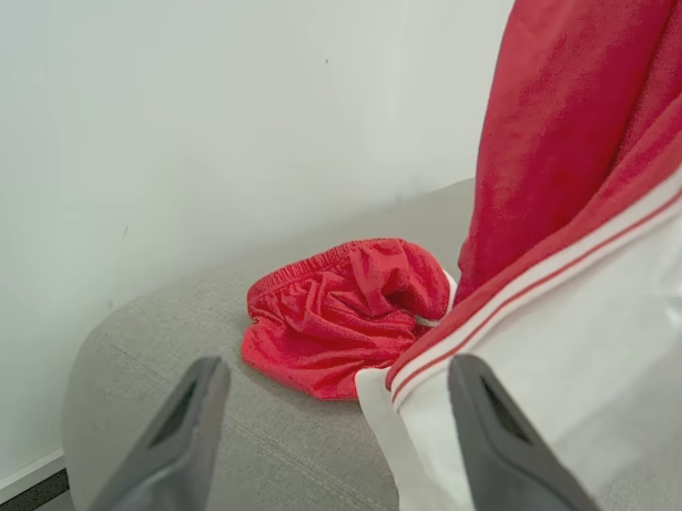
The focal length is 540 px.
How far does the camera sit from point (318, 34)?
33.54 inches

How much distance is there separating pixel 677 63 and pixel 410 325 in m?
0.286

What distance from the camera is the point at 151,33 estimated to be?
622mm

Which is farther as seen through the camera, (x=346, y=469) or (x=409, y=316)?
(x=409, y=316)

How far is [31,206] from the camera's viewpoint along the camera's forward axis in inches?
22.05

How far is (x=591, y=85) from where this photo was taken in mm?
224

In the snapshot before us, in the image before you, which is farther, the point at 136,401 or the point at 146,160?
the point at 146,160

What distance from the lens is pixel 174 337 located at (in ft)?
1.598

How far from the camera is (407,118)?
115.7 cm

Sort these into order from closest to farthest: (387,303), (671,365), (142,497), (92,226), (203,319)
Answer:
(142,497) < (671,365) < (387,303) < (203,319) < (92,226)

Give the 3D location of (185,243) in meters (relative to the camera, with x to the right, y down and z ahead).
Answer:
(-0.218, -0.017, 0.762)

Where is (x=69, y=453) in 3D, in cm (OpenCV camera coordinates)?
(-28.0, 20.3, 52.2)

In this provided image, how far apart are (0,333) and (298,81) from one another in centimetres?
53.9

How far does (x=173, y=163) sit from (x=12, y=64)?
0.221 meters

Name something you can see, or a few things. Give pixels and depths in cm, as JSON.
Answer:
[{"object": "seat", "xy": [234, 482], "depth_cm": 39.8}]

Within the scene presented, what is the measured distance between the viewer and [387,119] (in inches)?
43.16

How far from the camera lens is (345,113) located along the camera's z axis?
3.187 feet

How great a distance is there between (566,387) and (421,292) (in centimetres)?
29.8
